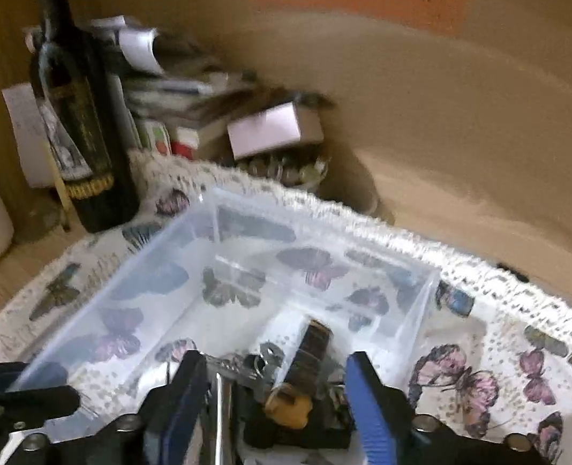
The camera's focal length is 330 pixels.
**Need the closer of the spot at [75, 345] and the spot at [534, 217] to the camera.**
spot at [75, 345]

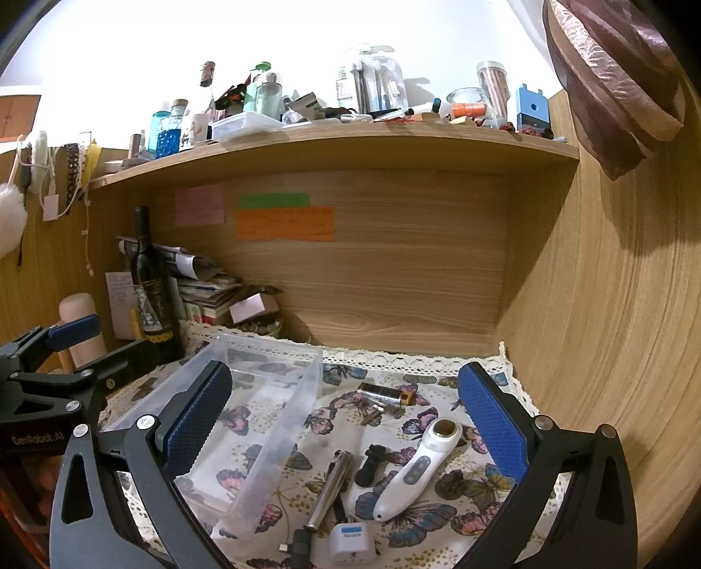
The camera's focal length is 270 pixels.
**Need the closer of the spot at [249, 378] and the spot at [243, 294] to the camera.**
spot at [249, 378]

